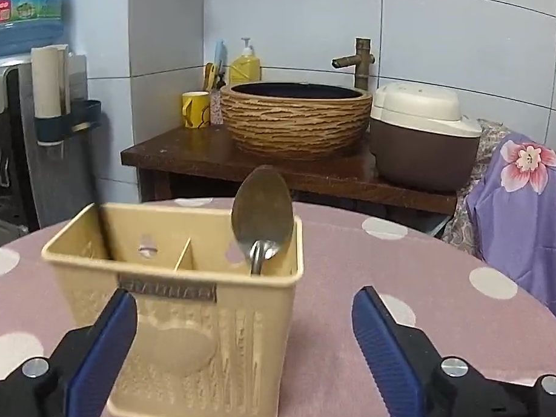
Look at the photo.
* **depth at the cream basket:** 7.8 in
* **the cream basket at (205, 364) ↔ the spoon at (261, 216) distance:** 3.7 in
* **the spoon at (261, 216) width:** 1.4 in
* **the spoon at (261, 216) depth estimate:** 8.7 in
